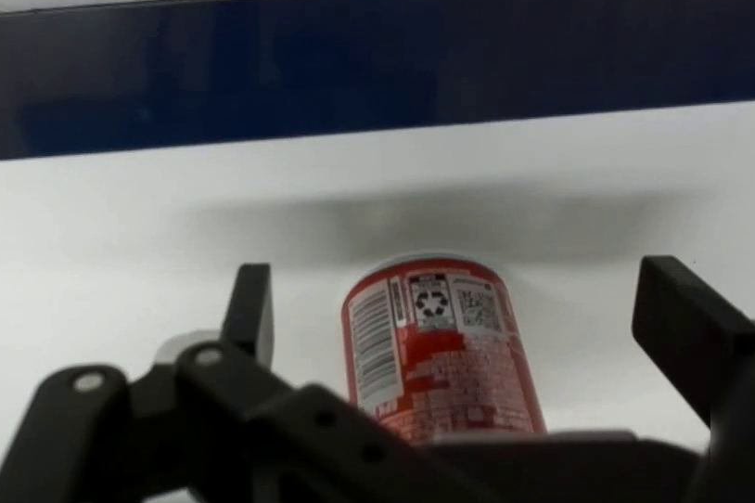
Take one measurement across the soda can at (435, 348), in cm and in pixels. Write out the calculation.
True size ~ 5.4 cm
Opposite edges: (344, 357), (521, 341)
Size in the image = sqrt((521 - 344)**2 + (357 - 341)**2) = 178 px
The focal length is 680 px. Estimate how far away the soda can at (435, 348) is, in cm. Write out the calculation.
Distance from the camera = focal length * true size / size in the image = 680 * 5.4 / 178 = 20.6 cm
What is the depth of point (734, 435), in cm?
8.4
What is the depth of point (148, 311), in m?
0.229
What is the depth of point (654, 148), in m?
0.190
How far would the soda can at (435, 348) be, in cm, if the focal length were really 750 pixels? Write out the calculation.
Distance from the camera = focal length * true size / size in the image = 750 * 5.4 / 178 = 22.8 cm
